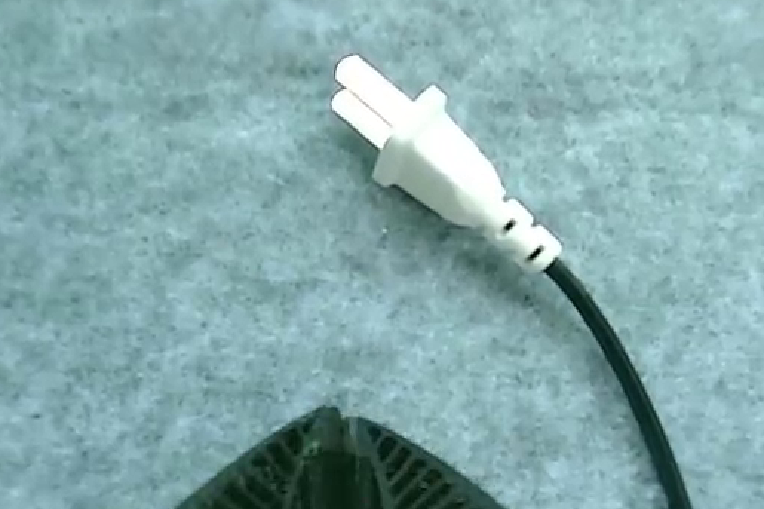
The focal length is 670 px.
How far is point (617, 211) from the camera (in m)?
0.141
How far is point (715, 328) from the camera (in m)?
0.138
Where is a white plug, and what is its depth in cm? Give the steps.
Pixel: (430, 158)
Edge pixels: (347, 57), (489, 239)
Size in the image = sqrt((489 - 347)^2 + (239 - 57)^2) = 231 px
True size ≈ 4.3 cm
Depth = focal length * true size / size in the image = 670 * 4.3 / 231 = 12.5 cm
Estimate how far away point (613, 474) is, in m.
0.133
